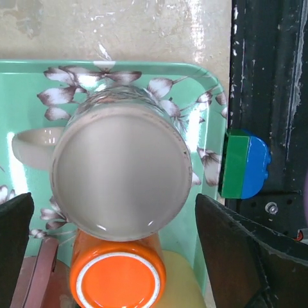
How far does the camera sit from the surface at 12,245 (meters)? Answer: Somewhere near 0.114 metres.
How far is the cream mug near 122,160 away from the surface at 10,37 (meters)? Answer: Roughly 0.187 metres in a straight line.
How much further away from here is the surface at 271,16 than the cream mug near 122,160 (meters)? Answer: Roughly 0.124 metres farther from the camera.
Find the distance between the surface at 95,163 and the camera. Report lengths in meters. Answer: Approximately 0.137 metres.
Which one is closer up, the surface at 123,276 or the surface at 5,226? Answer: Closer: the surface at 5,226
